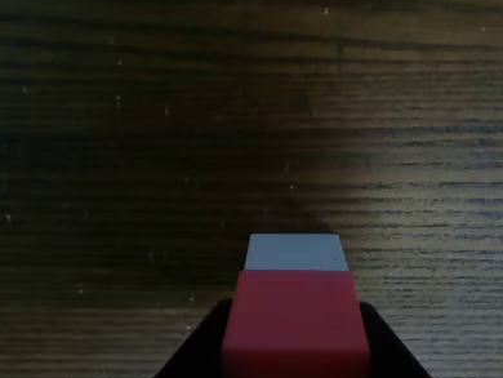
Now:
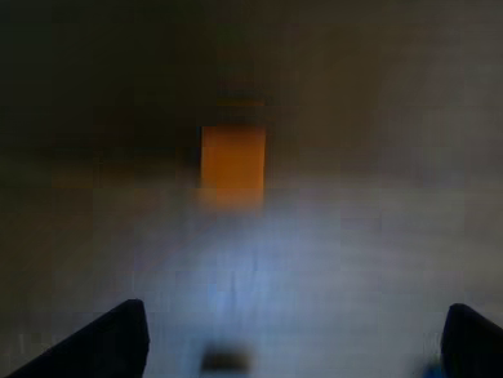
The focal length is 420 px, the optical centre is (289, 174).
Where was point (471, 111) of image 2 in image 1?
out of view
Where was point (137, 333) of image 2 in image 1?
on the gripper
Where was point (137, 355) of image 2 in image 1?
on the gripper
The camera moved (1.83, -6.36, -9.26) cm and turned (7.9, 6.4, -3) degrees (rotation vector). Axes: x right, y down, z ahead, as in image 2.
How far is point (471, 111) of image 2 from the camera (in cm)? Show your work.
In image 1: out of view, so can't triangulate
Depth ≈ 21.4 cm
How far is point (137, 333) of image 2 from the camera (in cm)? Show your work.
In image 1: it moves with the camera, so can't triangulate
Depth ≈ 9.0 cm
